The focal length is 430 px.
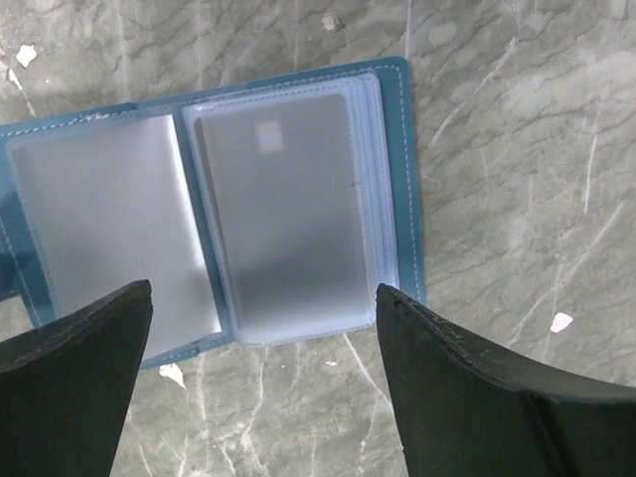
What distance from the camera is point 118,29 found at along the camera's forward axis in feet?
0.486

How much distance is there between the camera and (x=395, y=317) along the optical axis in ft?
0.411

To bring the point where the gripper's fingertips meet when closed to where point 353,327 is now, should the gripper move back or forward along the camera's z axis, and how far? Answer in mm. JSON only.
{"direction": "forward", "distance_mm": 27}

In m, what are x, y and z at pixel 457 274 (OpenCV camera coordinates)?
(0.059, 0.015, 0.188)

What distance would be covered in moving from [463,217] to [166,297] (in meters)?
0.124

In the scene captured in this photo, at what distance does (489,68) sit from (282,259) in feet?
0.341

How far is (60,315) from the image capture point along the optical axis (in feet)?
0.499

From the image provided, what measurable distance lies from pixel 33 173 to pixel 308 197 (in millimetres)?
95

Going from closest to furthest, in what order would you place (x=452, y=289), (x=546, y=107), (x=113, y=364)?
(x=113, y=364)
(x=546, y=107)
(x=452, y=289)

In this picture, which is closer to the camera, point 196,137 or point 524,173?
point 196,137

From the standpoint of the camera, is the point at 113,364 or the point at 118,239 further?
the point at 118,239

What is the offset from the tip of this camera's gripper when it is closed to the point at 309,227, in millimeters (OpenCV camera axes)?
(16, -23, 14)

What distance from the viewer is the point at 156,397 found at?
0.198m

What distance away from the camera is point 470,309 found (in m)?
0.194

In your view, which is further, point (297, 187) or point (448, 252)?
point (448, 252)

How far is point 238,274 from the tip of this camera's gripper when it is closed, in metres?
0.021

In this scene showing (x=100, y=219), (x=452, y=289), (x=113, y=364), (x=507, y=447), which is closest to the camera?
(x=507, y=447)

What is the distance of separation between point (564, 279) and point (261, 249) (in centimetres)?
13.1

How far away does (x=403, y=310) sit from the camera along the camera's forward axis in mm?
118

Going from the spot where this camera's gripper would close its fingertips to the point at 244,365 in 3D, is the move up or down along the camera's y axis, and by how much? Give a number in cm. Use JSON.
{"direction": "down", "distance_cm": 4.0}

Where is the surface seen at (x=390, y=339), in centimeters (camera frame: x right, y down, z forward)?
(2.1, 3.0, 13.0)

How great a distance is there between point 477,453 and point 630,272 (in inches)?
6.29

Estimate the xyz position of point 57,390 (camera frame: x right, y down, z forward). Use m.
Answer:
(-0.053, 0.031, 0.082)

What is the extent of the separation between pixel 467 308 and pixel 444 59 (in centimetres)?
10.3

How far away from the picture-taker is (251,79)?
15.7 centimetres

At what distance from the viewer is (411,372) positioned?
11.0 cm

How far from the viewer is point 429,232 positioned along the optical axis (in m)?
0.181
